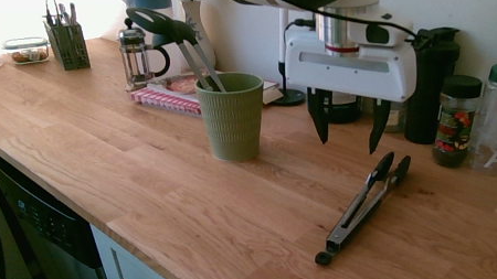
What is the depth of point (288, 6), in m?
0.50
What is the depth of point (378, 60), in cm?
58.4
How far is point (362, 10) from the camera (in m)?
0.55
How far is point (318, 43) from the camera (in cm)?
61.7
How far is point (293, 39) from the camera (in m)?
0.64
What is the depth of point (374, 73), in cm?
59.4
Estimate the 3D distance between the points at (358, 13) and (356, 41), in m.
0.03
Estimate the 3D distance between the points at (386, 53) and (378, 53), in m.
0.01
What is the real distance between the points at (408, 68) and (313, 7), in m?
0.15
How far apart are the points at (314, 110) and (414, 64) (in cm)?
17.4
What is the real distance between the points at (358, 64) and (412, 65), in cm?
7.4
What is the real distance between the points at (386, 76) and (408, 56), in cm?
3.9
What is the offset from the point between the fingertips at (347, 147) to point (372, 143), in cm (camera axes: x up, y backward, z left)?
0.1, 4.1, -3.5
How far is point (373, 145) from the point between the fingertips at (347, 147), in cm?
5.5
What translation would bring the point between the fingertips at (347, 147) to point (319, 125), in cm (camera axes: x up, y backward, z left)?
3.5, 0.5, 4.5
